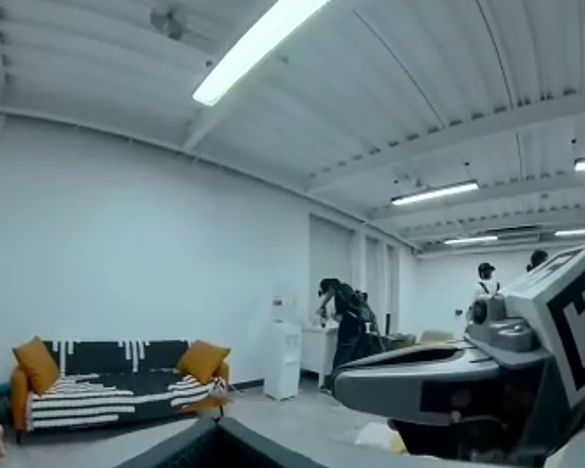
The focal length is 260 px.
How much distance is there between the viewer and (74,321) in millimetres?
1623

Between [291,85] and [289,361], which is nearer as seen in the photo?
[291,85]

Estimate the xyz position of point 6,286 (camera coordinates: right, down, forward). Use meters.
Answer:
(-2.195, 0.296, 1.262)

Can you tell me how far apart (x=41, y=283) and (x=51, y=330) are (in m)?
0.417

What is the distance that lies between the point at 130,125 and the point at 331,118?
1.957 metres

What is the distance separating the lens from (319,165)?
138.30 inches

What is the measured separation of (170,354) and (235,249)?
140.6 centimetres

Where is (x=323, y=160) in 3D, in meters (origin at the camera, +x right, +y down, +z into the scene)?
(0.391, -0.910, 3.394)

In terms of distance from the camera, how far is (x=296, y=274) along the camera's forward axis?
369.6 cm

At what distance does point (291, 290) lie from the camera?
11.121 feet

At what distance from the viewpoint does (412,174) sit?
3576 mm

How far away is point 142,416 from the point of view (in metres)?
1.348

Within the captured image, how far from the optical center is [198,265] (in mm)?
2643

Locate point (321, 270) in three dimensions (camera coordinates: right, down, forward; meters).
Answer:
(0.446, 0.546, 4.069)

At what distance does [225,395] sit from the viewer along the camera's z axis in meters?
1.880

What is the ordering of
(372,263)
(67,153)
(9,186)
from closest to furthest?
(9,186)
(67,153)
(372,263)

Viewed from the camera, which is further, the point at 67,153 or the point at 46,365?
the point at 67,153

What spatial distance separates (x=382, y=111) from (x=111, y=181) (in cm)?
262.7

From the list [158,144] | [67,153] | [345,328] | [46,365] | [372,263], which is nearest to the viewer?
[46,365]

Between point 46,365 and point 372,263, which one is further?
point 372,263

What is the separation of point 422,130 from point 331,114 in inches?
38.12

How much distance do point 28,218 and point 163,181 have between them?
1.370 metres

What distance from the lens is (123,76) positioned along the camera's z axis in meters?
1.816
